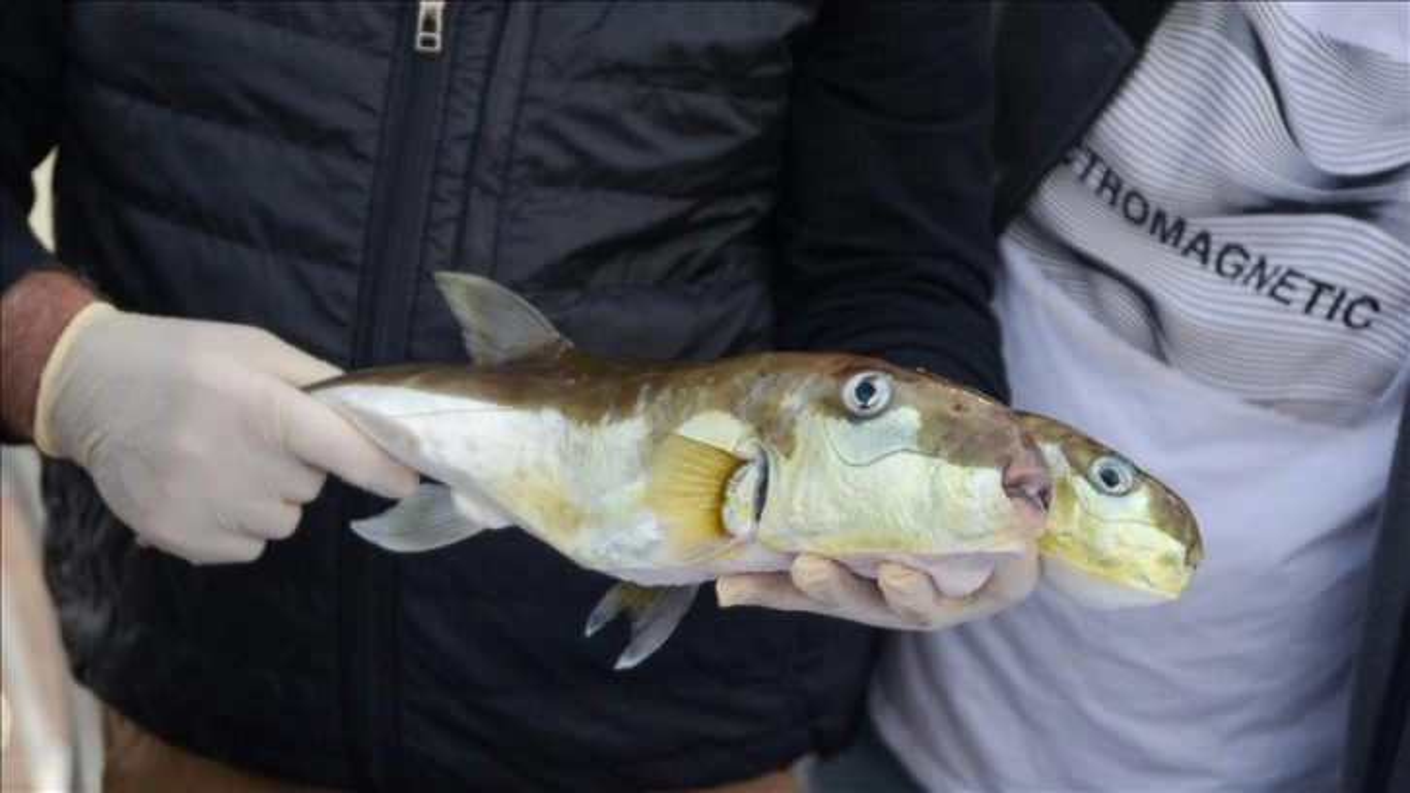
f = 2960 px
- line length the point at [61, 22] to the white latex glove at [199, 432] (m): 0.2
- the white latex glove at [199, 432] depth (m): 1.4
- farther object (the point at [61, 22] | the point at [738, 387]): point at [61, 22]
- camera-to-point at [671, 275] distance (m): 1.5
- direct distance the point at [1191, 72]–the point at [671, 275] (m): 0.3
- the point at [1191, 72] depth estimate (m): 1.5
